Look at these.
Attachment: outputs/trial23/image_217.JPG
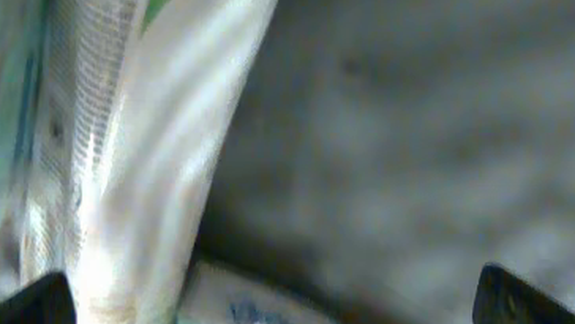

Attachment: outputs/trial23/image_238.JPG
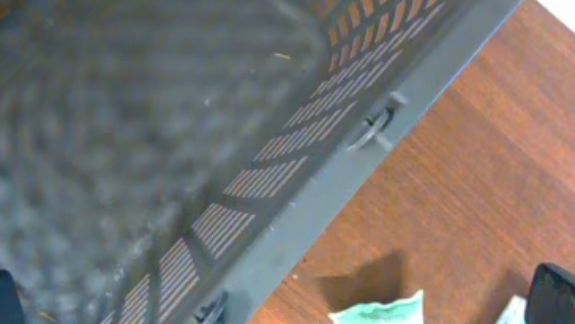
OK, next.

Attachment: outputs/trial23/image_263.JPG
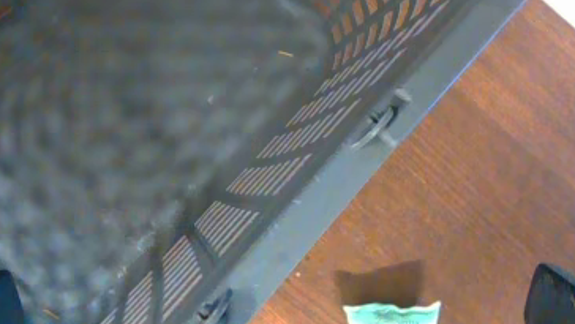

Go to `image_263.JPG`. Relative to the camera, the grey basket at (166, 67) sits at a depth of 0.447 m.
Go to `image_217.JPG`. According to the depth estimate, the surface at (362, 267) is 0.177 m from the camera.
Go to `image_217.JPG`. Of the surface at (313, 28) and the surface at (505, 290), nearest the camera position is the surface at (505, 290).
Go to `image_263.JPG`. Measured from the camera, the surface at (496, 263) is 0.506 m away.
